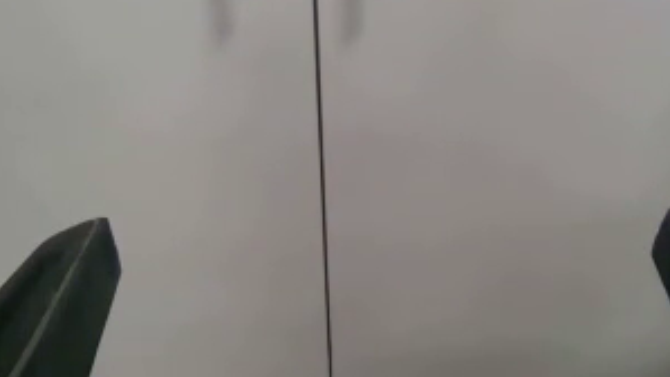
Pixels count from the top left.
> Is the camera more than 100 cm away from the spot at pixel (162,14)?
No.
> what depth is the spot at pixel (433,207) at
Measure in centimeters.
58.4 cm.
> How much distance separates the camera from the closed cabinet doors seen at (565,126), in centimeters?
53.6 cm.
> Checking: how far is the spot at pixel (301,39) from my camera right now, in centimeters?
49.2 cm.
